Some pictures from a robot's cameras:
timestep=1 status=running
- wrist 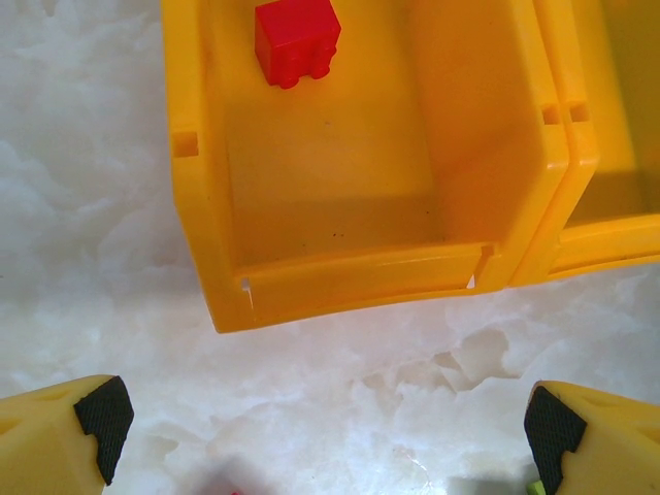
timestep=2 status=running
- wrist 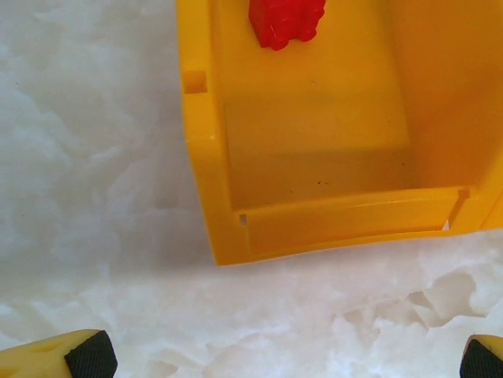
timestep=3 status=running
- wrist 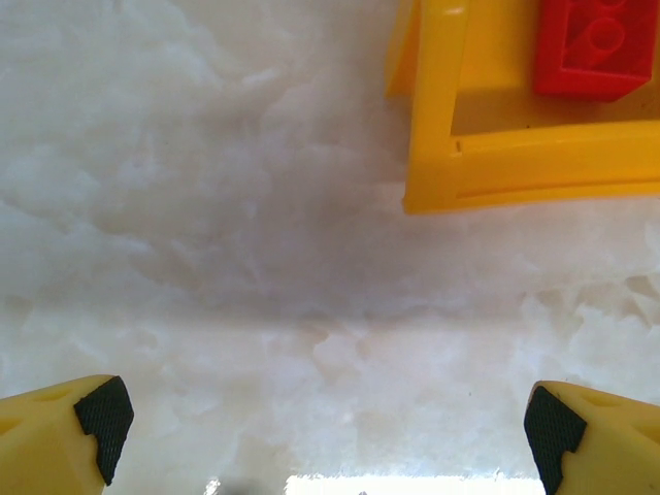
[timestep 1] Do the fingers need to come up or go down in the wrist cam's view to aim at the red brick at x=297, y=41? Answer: It's up.
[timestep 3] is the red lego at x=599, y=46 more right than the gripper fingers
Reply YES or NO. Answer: YES.
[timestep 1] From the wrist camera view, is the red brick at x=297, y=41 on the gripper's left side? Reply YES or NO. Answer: YES.
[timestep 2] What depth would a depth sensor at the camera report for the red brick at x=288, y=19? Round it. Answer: The camera is 17 centimeters from the red brick at x=288, y=19.
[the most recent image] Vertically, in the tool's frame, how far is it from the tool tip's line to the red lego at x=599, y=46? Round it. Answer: A correction of 7 centimeters up.
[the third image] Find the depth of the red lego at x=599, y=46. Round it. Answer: It's 14 centimeters away.
